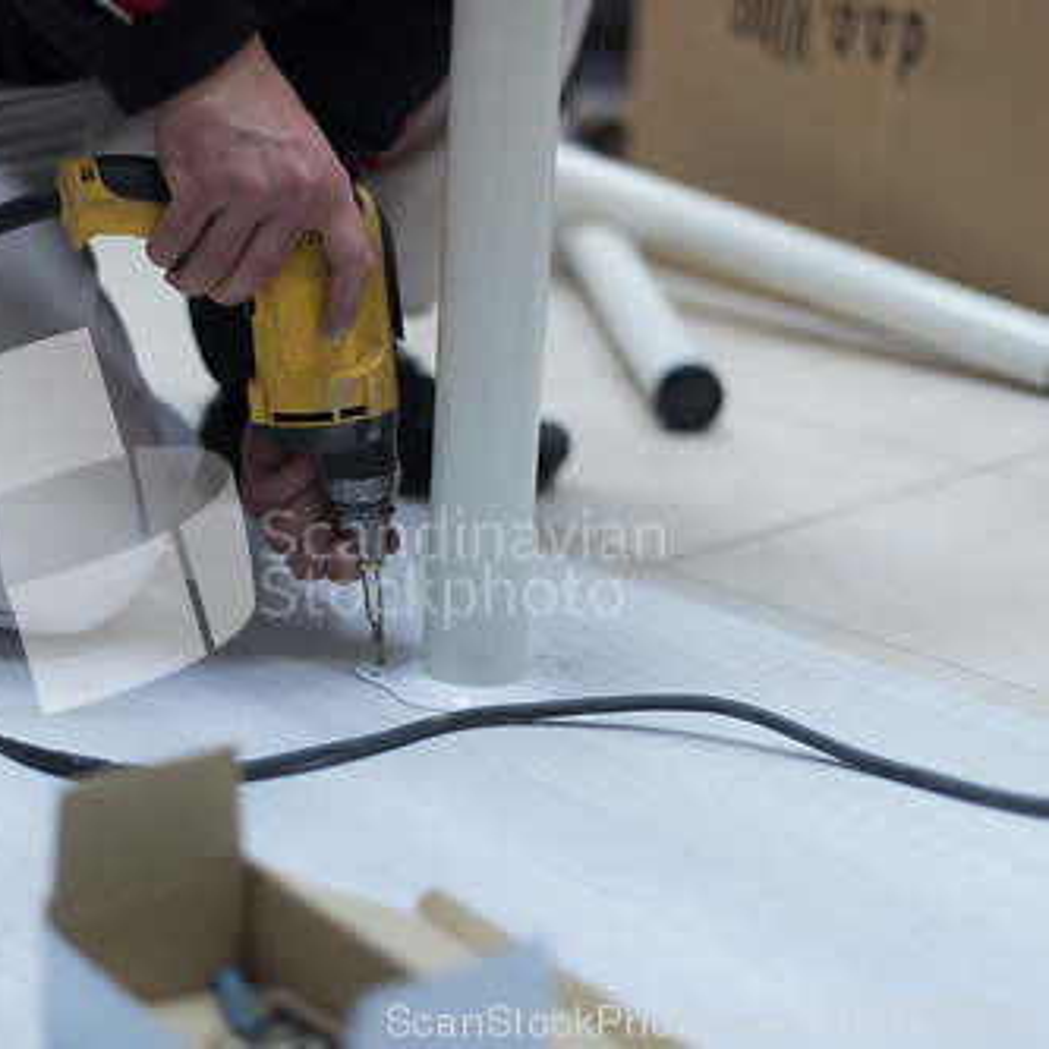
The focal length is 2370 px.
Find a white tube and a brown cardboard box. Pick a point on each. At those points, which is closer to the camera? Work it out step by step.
White tube: at (641, 322), depth ≈ 178.8 cm
Brown cardboard box: at (272, 930), depth ≈ 89.7 cm
Compare the depths: 89.7 < 178.8
Closer to the camera: brown cardboard box
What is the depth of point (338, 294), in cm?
110.8
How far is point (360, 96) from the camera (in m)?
1.331
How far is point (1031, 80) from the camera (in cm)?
176.4
